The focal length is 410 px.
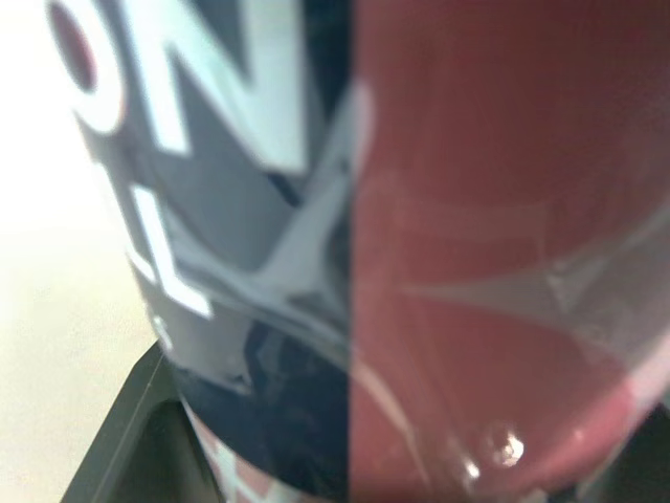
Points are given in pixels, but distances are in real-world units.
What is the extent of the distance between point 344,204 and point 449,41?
0.052 ft

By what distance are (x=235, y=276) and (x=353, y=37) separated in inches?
0.95

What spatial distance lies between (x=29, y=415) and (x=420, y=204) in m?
0.144

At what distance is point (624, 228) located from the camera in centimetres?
4.5

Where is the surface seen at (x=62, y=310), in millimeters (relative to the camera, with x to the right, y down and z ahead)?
(-87, 19, 130)

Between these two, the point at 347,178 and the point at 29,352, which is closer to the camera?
the point at 347,178

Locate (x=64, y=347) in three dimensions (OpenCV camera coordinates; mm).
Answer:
(-85, 30, 128)

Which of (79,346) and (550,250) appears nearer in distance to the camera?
(550,250)

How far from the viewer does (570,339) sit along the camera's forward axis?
0.157ft

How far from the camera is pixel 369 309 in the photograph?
4.1 cm

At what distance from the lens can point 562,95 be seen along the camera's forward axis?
3.5 centimetres

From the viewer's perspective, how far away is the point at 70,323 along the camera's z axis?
0.424 feet

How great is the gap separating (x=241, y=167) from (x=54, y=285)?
127mm

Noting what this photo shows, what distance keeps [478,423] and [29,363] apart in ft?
0.458

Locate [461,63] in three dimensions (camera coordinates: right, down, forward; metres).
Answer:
(0.010, -0.015, 0.034)

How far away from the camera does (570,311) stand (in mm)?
49

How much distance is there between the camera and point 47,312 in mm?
130

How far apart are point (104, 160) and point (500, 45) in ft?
0.138

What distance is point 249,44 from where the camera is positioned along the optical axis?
3.3 cm

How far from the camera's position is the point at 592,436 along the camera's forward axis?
0.170ft

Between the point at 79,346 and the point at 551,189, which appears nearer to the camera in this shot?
the point at 551,189
